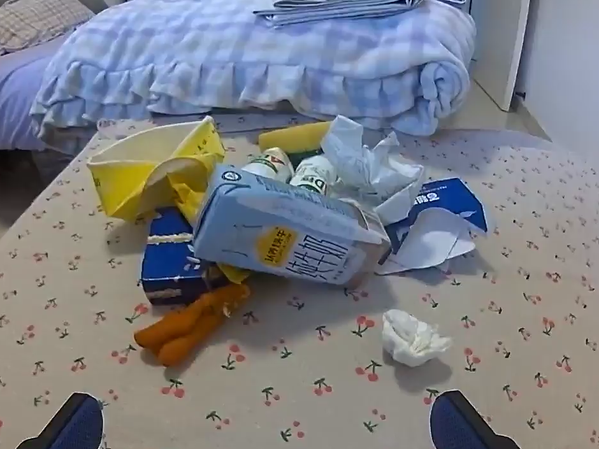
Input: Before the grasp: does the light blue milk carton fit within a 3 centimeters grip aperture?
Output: no
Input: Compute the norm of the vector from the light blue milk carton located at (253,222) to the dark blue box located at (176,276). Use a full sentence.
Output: Between the light blue milk carton located at (253,222) and the dark blue box located at (176,276), the distance is 6.7 centimeters.
